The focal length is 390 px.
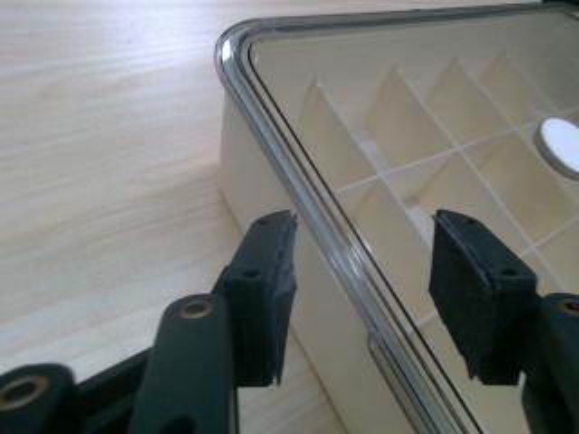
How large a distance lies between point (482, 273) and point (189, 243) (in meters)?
0.15

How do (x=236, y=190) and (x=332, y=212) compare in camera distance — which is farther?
(x=236, y=190)

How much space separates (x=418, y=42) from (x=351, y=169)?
0.305 feet

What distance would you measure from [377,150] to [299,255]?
130 millimetres

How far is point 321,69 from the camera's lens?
0.20 m

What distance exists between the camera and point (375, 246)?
0.20 m

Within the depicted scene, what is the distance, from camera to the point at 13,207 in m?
0.18

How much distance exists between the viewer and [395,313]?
101 millimetres

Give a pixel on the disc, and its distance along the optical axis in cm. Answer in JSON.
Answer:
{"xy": [569, 147], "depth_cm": 17.8}

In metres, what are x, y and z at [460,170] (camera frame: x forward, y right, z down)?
(0.205, 0.093, -0.025)

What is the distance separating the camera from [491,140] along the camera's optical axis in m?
0.22

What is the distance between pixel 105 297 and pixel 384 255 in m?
0.13

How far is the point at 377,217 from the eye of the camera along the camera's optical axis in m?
0.19

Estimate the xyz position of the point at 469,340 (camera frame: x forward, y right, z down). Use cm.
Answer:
(7.5, 3.6, 2.5)

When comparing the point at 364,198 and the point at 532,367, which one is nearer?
the point at 532,367

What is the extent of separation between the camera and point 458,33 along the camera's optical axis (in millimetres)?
233

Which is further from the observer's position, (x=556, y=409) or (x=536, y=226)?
(x=536, y=226)

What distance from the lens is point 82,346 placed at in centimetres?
16.0
